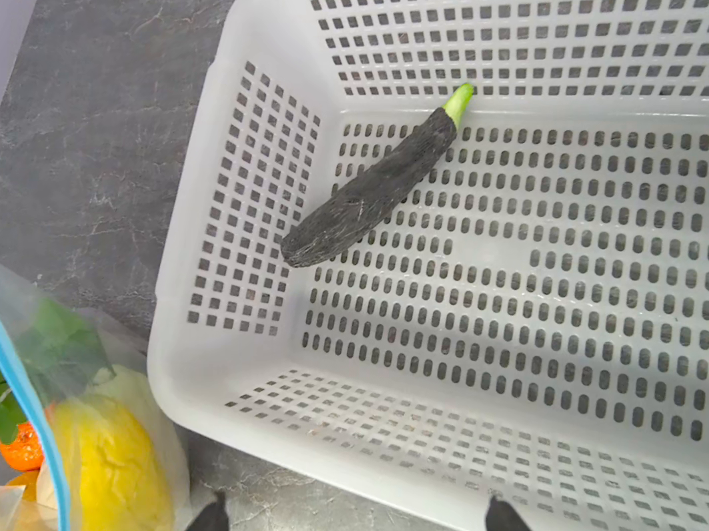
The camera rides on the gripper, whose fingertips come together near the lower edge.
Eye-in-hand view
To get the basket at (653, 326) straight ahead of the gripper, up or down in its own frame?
Down
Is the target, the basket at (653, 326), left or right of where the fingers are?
Right
